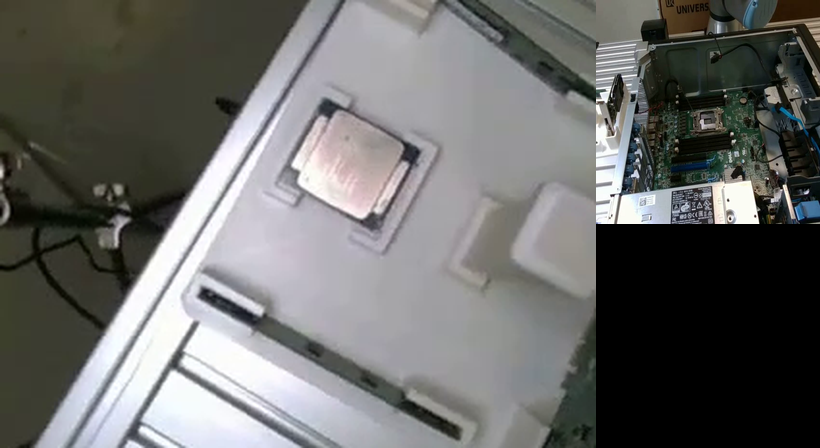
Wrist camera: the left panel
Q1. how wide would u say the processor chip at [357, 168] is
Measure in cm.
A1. 5.1 centimeters

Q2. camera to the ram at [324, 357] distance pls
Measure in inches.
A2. 13.6 inches

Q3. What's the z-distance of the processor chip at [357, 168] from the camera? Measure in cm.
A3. 35.6 centimeters

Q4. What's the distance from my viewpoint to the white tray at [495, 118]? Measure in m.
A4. 0.371 meters

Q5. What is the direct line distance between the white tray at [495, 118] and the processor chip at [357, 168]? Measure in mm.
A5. 73 millimeters

